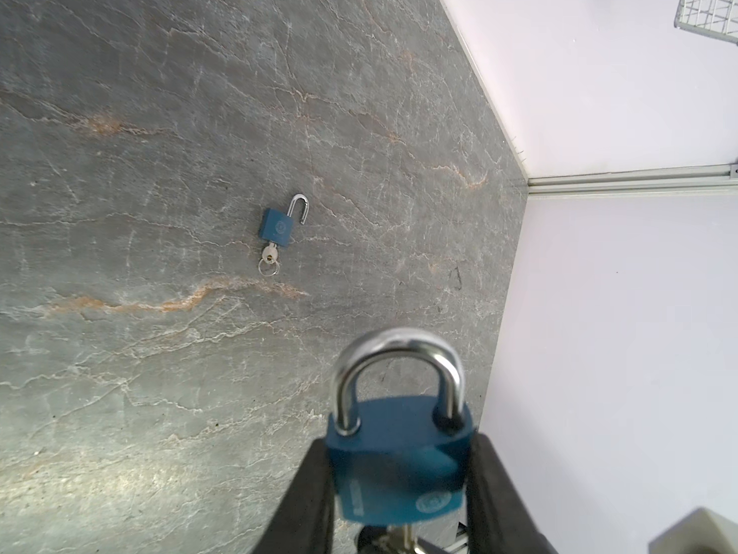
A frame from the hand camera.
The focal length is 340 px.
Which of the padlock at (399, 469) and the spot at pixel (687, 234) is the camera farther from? the spot at pixel (687, 234)
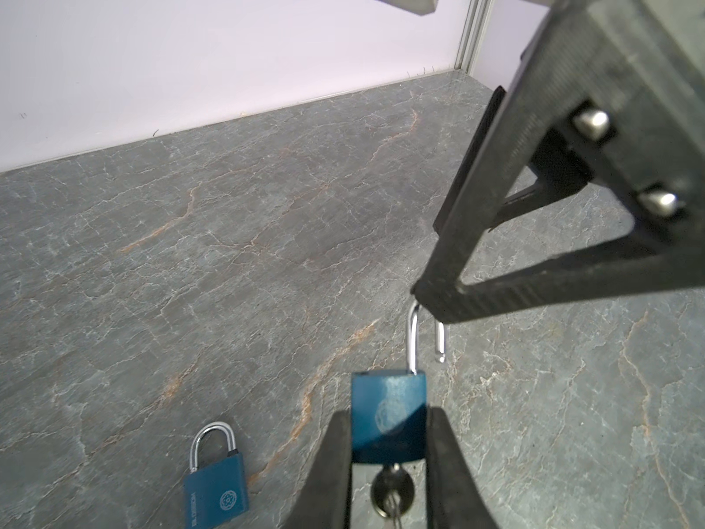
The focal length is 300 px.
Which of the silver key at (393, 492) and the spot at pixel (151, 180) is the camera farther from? the spot at pixel (151, 180)
